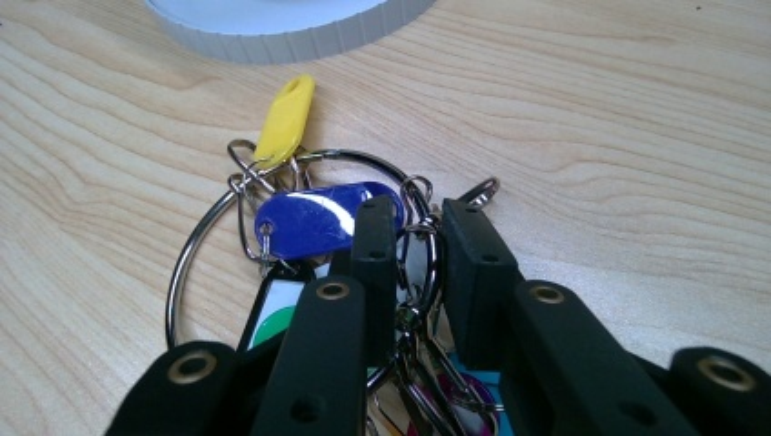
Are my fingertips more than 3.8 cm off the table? no
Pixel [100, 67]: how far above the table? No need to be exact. Its height is 0 cm.
